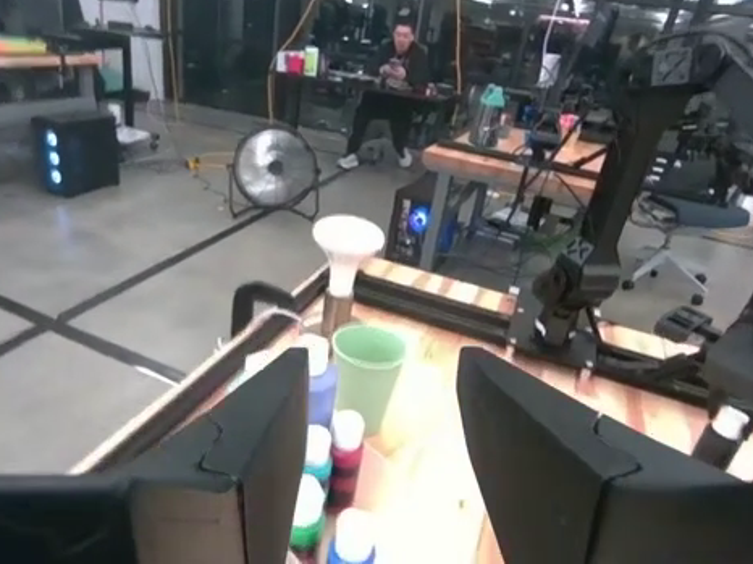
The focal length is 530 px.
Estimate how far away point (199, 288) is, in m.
2.59
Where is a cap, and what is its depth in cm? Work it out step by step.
Pixel: (349, 425)
Edges: (348, 409), (348, 450)
Size in the image = 450 − 409 = 41 px
True size ≈ 3.4 cm
Depth = focal length × true size ÷ size in the image = 530 × 3.4 ÷ 41 = 44.0 cm
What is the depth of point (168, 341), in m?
2.16
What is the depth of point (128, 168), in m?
4.14
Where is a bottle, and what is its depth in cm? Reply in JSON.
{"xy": [719, 441], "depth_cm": 53.7}
